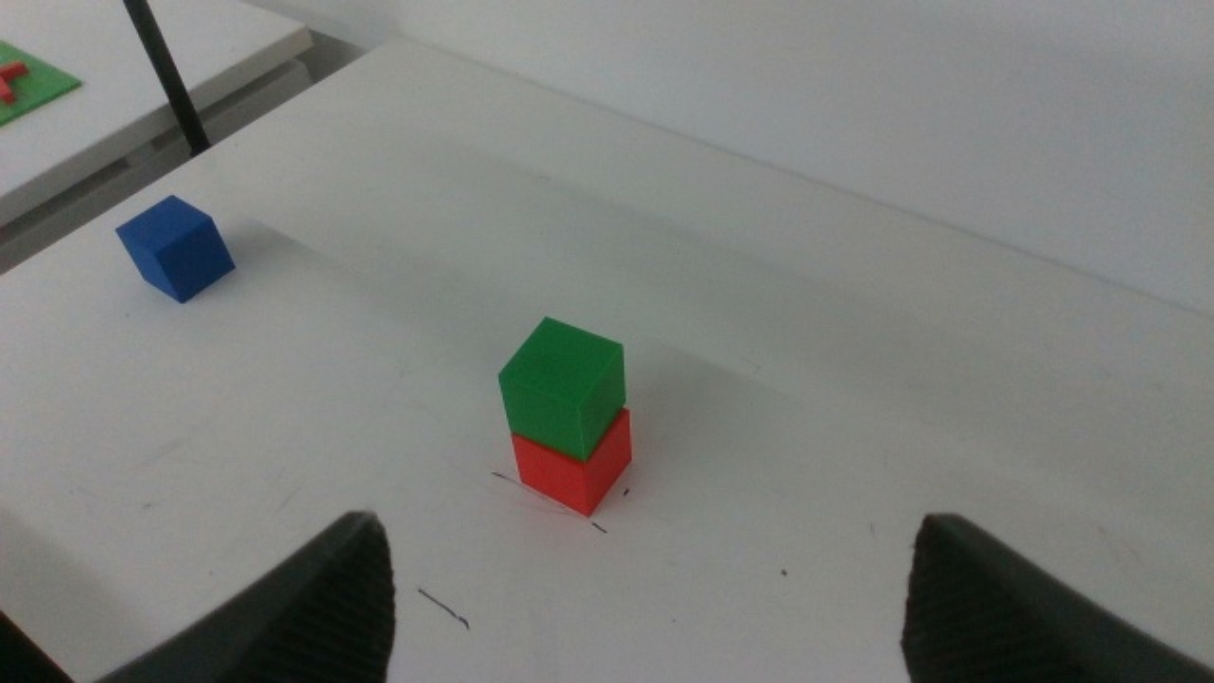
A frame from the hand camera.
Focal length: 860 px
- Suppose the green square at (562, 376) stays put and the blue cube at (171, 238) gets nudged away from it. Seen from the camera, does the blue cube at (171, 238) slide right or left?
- left
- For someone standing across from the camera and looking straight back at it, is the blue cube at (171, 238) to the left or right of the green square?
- right
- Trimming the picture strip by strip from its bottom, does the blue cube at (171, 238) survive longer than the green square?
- yes
